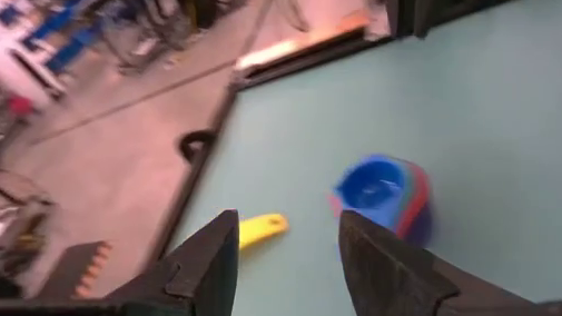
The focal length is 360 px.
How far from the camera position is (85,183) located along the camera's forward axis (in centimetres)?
314.2

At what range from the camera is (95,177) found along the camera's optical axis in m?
3.115

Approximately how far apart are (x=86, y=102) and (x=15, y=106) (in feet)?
3.390

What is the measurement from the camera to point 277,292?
373 millimetres

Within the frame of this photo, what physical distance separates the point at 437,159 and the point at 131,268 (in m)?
1.997

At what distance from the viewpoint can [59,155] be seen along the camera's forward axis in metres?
3.970

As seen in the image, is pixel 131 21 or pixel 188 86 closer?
pixel 188 86

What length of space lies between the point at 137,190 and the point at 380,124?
8.040 feet

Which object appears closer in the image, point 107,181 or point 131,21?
point 107,181

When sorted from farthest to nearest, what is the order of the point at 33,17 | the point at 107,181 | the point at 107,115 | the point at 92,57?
the point at 92,57
the point at 33,17
the point at 107,115
the point at 107,181

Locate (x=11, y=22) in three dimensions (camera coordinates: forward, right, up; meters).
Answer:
(4.646, -3.663, 1.843)

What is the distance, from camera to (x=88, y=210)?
273.4 cm

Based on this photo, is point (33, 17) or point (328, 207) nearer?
point (328, 207)

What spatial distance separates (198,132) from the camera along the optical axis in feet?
2.101

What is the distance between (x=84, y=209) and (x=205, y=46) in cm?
236.5

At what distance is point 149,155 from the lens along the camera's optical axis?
9.528 ft

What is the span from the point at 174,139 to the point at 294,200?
260.2 centimetres

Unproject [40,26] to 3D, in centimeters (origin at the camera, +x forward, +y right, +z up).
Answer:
(479.4, -335.2, 184.2)

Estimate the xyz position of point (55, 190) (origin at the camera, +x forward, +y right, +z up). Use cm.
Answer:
(333.1, -218.8, -31.8)

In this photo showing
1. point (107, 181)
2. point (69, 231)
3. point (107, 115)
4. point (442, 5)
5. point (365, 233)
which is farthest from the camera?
point (107, 115)

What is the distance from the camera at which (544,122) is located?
0.370m

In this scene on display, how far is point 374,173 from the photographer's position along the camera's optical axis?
350 mm

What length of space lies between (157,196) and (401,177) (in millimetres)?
2296
